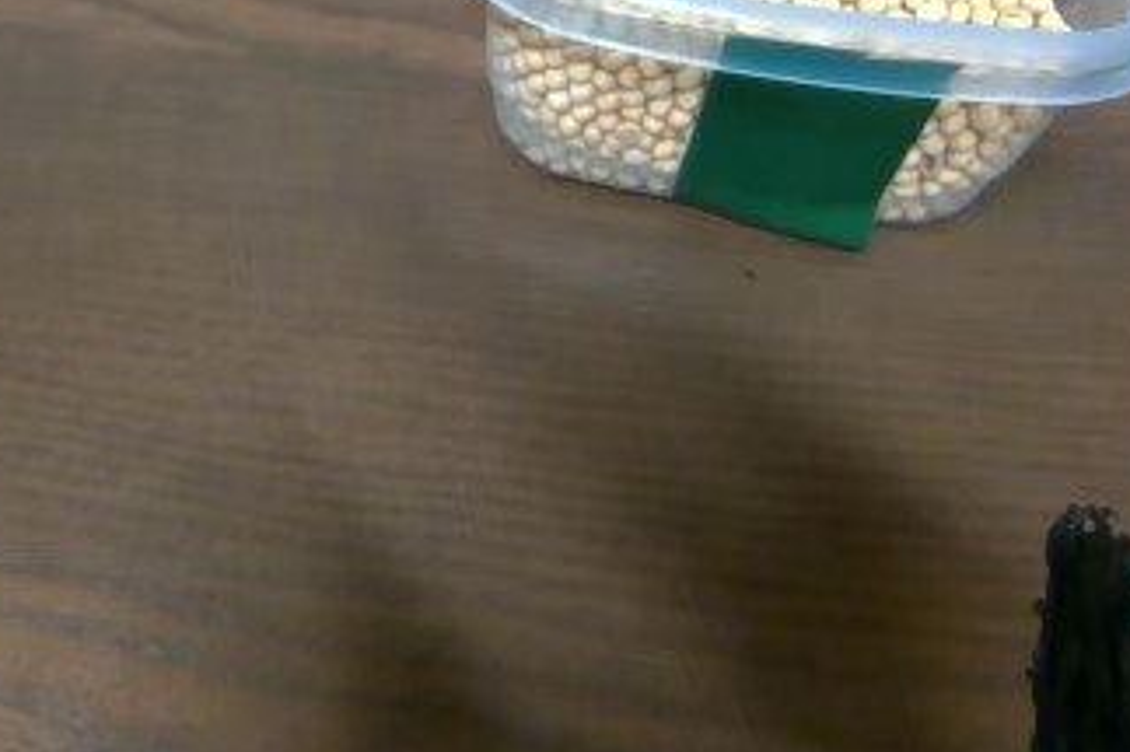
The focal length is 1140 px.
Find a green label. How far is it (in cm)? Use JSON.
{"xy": [806, 138], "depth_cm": 24.8}
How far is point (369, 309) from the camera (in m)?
0.26
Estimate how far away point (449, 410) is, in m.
0.25
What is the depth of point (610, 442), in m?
0.24
